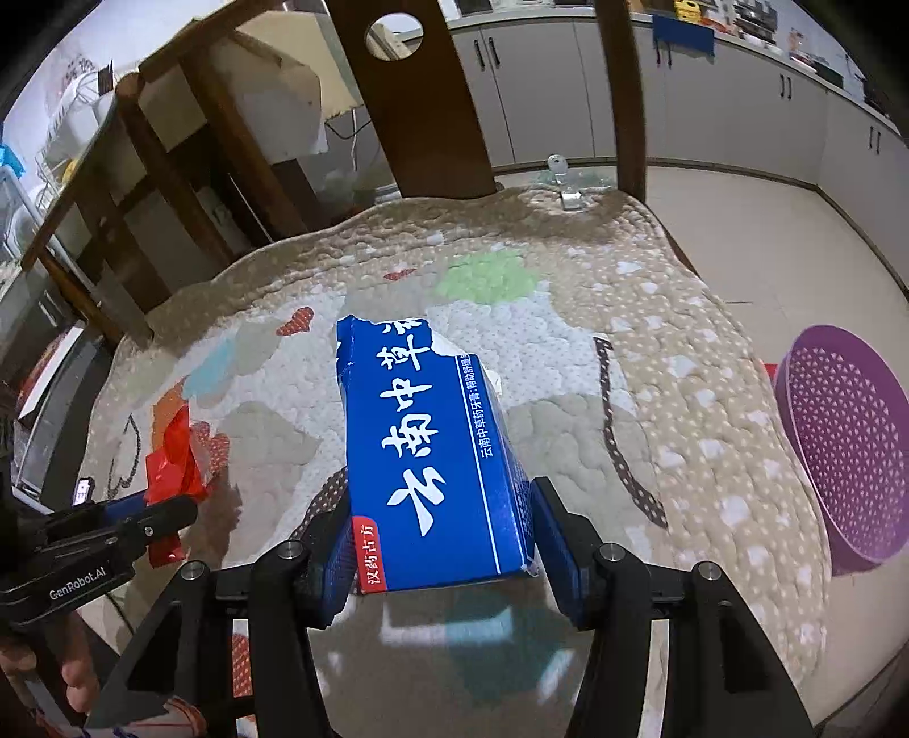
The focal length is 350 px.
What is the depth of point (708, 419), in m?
0.152
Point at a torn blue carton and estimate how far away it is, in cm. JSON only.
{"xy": [437, 482], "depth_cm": 9.0}
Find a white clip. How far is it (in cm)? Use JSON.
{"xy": [557, 162], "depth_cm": 34.3}
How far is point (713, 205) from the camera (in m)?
0.908
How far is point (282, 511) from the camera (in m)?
0.196
